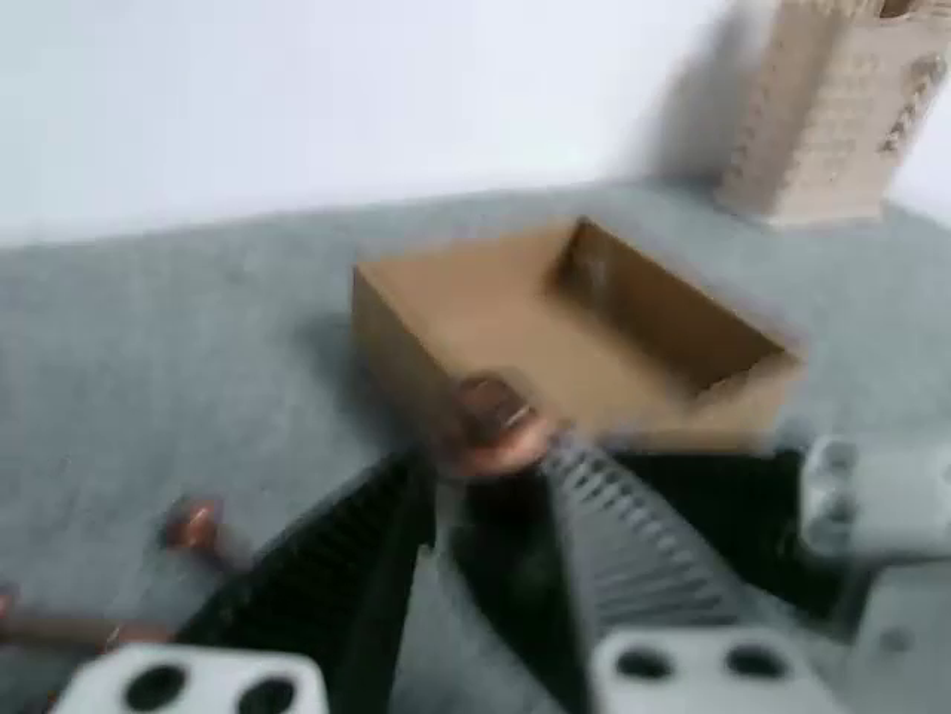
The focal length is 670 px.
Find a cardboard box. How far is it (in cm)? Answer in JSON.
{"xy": [618, 345], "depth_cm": 39.0}
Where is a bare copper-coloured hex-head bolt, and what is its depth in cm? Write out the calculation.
Position in the image: (193, 528)
Opposite edges: (200, 559), (221, 513)
Span in pixels = √((221 - 200)² + (559 - 513)²) = 51 px
Real span ≈ 2.0 cm
Depth = focal length · real span / span in pixels = 670 · 2.0 / 51 = 26.3 cm
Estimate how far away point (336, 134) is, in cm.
49.5
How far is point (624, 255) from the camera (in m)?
0.39
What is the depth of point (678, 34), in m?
0.60
